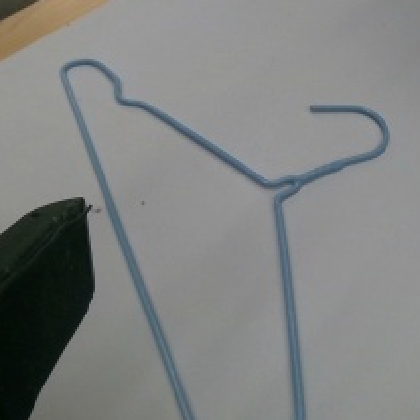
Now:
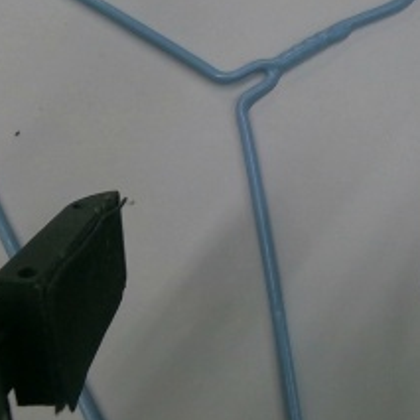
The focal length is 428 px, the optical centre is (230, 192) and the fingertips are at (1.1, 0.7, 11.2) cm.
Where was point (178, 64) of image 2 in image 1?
[242, 174]
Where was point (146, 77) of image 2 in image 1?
[222, 180]
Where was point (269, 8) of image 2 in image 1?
[297, 149]
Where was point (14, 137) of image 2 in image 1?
[141, 205]
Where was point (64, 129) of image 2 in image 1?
[171, 203]
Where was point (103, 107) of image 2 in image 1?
[195, 194]
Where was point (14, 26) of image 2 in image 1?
[148, 145]
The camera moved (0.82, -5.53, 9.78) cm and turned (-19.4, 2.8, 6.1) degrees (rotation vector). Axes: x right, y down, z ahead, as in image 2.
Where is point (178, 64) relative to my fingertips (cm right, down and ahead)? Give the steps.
Same point in image 1: (242, 174)
Lens distortion: small
With the camera's turn undone = (242, 174) rotated by (19.4, -2.8, -6.1) degrees = (211, 21)
Shift in y = 21 - 64 = -43 px
Pixels from centre = 21 - 192 = -171 px
Depth = (focal length * move down - pixels from centre * move ahead) / shift = (428 * (-5.53) - (-171) * 9.78) / (-43) = (-2366.84 - (-1672.38)) / (-43) = -694.46 / (-43) = 16.2 cm
Right of the camera = (x - centre x) * depth / focal length = (178 - 230) * 16.2 / 428 = -2.0 cm
Down from the camera = (y - centre y) * depth / focal length = (64 - 192) * 16.2 / 428 = -4.8 cm
From the fingertips = (right, down, depth) - fingertips = (-2.0, -4.8, 16.2) - (1.1, 0.7, 11.2) = (-3.1, -5.5, 5.0) cm
Between the fingers? no
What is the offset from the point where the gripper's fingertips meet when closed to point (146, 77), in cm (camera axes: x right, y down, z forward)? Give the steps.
Same point in image 1: (222, 180)
Lens distortion: small
With the camera's turn undone = (222, 180) rotated by (19.4, -2.8, -6.1) degrees = (190, 30)
Shift in y = 30 - 77 = -47 px
Pixels from centre = 30 - 192 = -162 px
Depth = (focal length * move down - pixels from centre * move ahead) / shift = (428 * (-5.53) - (-162) * 9.78) / (-47) = (-2366.84 - (-1584.36)) / (-47) = -782.48 / (-47) = 16.6 cm
Right of the camera = (x - centre x) * depth / focal length = (146 - 230) * 16.6 / 428 = -3.3 cm
Down from the camera = (y - centre y) * depth / focal length = (77 - 192) * 16.6 / 428 = -4.5 cm
From the fingertips = (right, down, depth) - fingertips = (-3.3, -4.5, 16.6) - (1.1, 0.7, 11.2) = (-4.4, -5.2, 5.4) cm
Between the fingers? no
